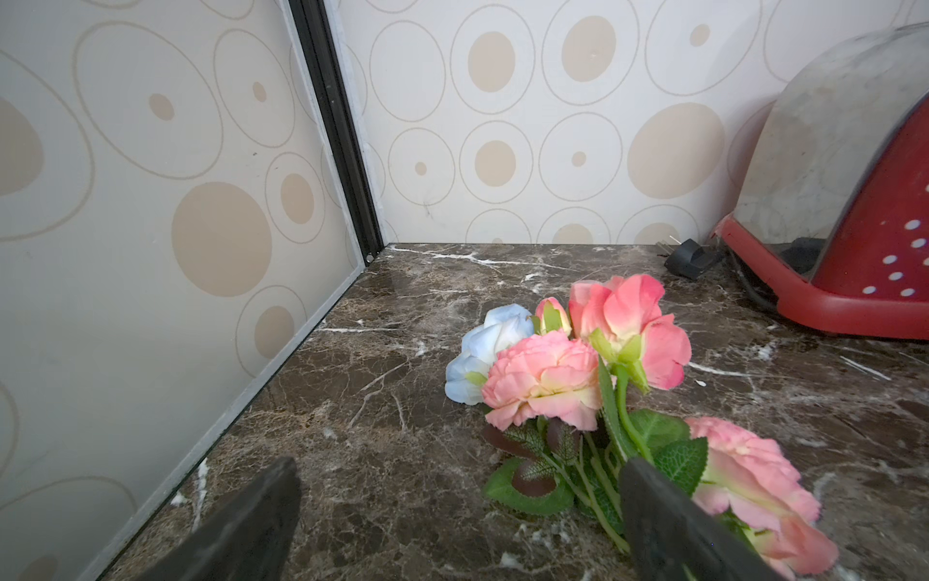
the leaves @ x=671, y=451 distance along gripper axis = 5.0 centimetres
required lateral move for the leaves @ x=671, y=451 = right
